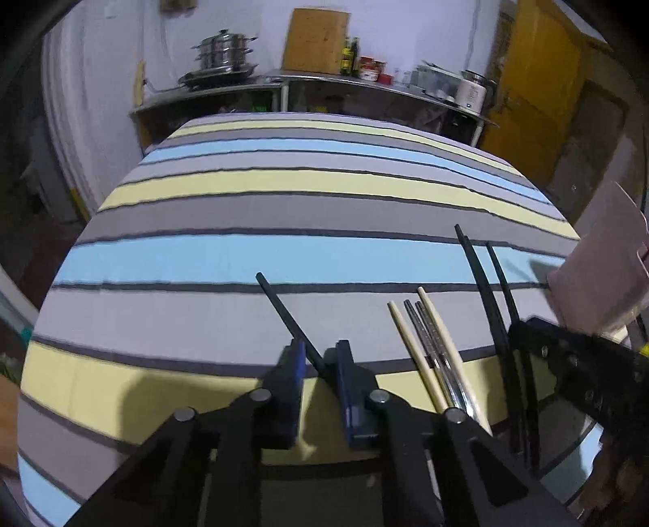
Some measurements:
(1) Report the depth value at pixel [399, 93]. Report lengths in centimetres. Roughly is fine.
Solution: approx. 83cm
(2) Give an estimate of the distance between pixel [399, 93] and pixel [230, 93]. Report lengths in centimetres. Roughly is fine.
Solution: approx. 77cm
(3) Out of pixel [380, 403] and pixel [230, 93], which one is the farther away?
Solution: pixel [230, 93]
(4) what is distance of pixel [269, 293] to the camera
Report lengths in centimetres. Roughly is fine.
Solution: approx. 15cm
